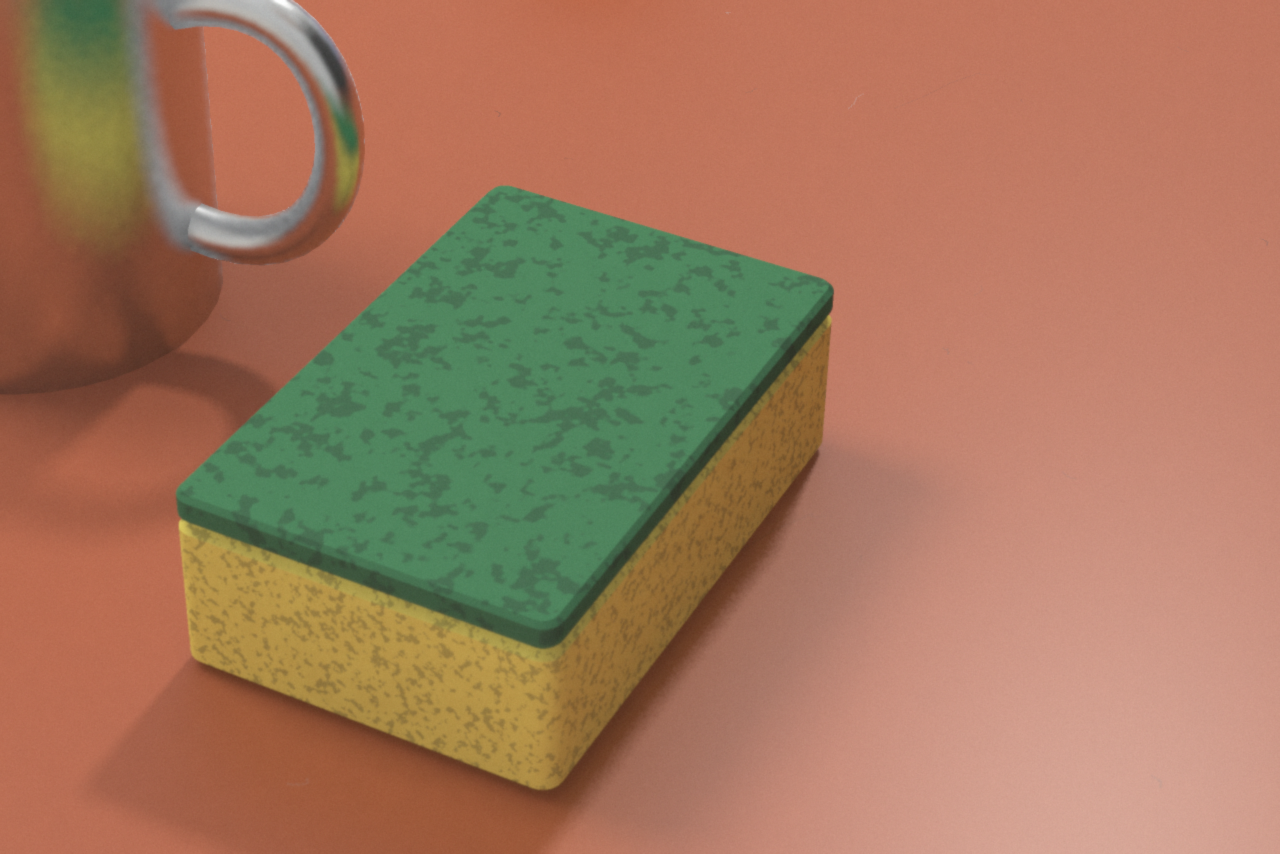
The depth of pixel [650, 5] is 70.3cm.
The estimated depth of the sponge at pixel [507, 481] from the camera is 48.7cm.
Along the camera's viewing axis, pixel [515, 503] is 48.2cm out.
In terms of distance to the camera, between pixel [1274, 581] and pixel [928, 261] the larger belongs to pixel [928, 261].
Pixel [588, 671] has a depth from the camera of 47.7cm.
